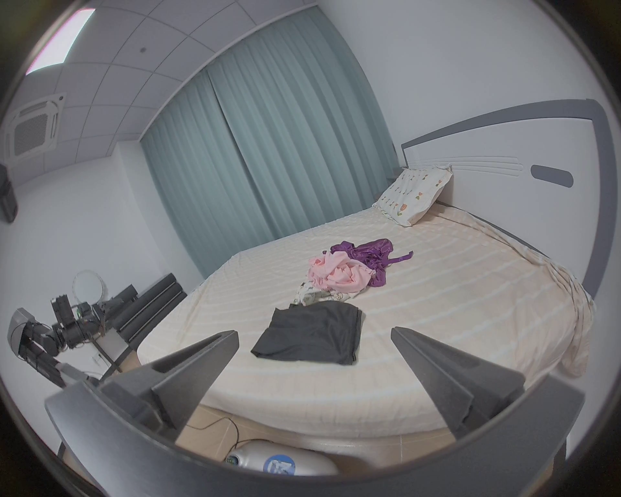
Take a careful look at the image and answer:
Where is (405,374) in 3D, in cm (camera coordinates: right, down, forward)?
(19.6, 25.9, 26.8)

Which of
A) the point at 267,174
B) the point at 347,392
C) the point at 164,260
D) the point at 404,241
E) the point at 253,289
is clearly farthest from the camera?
the point at 164,260

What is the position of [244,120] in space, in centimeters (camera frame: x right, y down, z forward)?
(-74.9, -146.0, 154.1)

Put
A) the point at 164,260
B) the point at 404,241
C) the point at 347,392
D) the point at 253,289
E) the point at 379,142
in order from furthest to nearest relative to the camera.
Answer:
the point at 164,260, the point at 379,142, the point at 253,289, the point at 404,241, the point at 347,392

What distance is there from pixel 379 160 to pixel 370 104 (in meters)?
0.600

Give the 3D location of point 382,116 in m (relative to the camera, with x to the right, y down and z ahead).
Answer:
(0.726, -1.321, 1.332)

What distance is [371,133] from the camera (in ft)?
4.739

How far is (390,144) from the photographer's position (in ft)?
4.705

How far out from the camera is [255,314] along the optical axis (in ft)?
2.216

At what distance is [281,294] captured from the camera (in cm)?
75.2

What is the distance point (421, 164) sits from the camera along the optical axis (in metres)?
0.963

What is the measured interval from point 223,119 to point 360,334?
7.923ft

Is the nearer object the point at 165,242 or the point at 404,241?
the point at 404,241

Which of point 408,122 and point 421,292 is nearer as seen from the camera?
point 421,292

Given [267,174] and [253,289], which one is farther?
[267,174]

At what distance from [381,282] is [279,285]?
494 millimetres

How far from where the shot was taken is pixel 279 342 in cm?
45.8

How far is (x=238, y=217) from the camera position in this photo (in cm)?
206.6

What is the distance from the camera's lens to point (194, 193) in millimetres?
2018

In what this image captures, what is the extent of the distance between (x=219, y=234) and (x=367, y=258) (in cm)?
220.9

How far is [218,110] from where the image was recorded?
150.6cm

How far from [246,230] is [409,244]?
1.936 m

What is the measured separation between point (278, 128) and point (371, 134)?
0.976 metres
